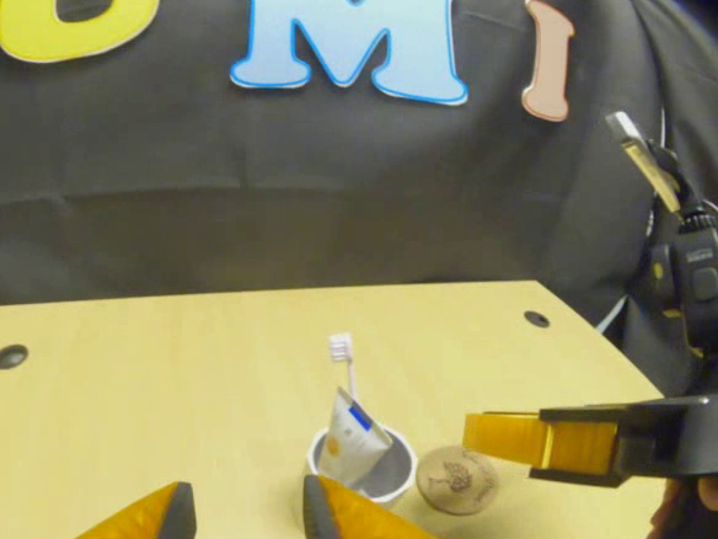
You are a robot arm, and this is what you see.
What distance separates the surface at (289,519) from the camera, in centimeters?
28.3

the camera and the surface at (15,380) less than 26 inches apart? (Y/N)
Y

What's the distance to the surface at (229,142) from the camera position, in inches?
22.8

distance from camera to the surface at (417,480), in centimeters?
35.8

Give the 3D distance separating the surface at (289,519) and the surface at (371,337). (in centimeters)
35.3

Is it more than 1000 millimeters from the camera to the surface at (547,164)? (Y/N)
N

